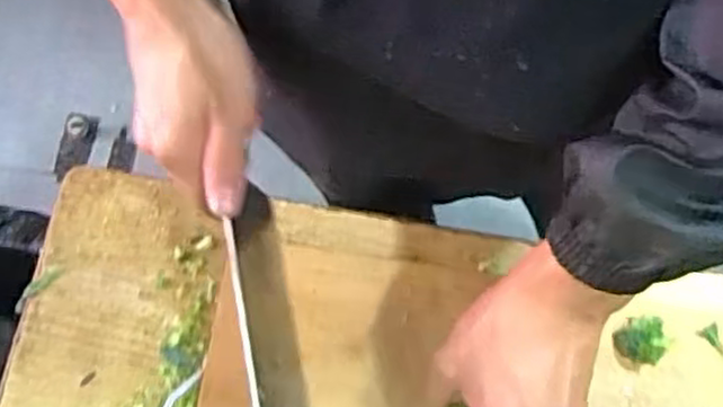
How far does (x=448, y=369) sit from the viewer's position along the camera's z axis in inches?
16.96

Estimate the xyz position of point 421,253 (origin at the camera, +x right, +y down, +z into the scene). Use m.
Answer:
(0.043, 0.035, 0.571)

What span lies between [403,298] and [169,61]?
23.4cm

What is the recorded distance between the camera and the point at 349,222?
579 millimetres

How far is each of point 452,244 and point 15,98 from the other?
1.09 meters

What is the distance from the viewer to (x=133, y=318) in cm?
55.6

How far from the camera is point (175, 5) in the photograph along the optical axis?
0.40m

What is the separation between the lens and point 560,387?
1.356 ft

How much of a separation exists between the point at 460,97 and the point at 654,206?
12.3 centimetres

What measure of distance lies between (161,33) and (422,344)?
263 millimetres

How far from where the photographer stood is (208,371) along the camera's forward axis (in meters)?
0.53

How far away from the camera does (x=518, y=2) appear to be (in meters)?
0.35

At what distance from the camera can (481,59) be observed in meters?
0.39

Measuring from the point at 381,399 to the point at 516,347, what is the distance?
0.473ft

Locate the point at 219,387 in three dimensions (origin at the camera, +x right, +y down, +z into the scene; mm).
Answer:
(-94, 120, 524)

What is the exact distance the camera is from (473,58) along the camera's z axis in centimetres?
38.7

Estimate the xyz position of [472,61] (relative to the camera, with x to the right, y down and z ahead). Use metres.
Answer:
(0.054, -0.070, 0.389)
